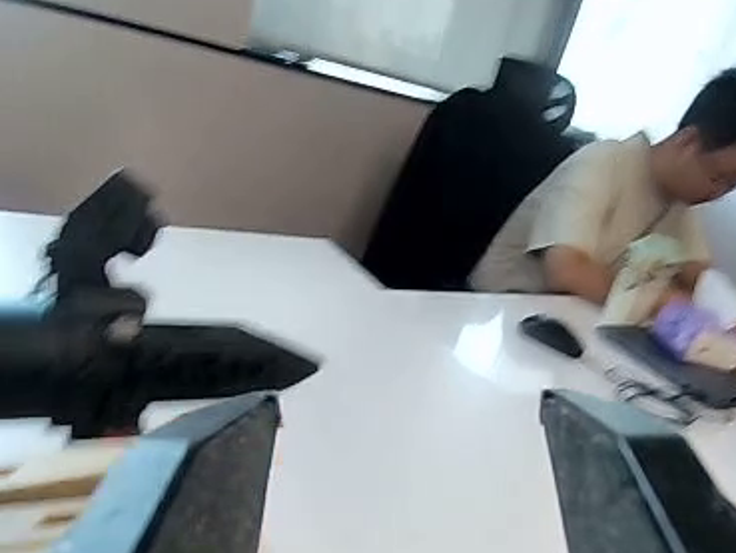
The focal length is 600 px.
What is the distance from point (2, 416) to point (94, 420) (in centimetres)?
3.1

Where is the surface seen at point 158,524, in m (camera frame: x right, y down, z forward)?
(-0.022, 0.026, 0.064)

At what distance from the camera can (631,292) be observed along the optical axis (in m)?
0.891

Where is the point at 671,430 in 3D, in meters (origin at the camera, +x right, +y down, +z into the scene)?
(0.039, 0.019, 0.072)

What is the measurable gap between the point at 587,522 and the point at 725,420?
736 mm

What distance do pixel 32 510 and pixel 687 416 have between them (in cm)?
64.8

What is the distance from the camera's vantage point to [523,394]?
0.640m

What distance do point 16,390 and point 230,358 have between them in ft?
0.252

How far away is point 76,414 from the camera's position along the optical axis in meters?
0.250

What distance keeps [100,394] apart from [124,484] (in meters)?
0.197

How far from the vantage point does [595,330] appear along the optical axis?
0.850 metres

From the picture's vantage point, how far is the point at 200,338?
0.857 feet

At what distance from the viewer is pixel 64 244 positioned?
0.878 ft

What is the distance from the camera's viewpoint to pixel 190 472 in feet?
0.233

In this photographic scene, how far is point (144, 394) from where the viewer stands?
25.7 cm

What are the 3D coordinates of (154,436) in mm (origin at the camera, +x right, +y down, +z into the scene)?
(-28, 21, 79)

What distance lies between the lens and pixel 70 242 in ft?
0.881
